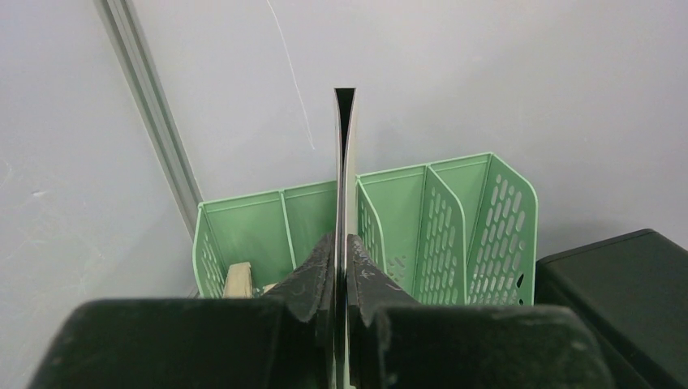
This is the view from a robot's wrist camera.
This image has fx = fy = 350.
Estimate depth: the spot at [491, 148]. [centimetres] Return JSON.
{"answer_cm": 46.7}
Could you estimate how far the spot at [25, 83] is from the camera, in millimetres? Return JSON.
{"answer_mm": 354}
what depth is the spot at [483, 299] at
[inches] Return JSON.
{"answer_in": 18.6}
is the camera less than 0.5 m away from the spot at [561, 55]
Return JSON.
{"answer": true}
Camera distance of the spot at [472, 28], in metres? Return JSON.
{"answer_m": 0.389}
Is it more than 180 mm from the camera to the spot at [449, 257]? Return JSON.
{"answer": true}
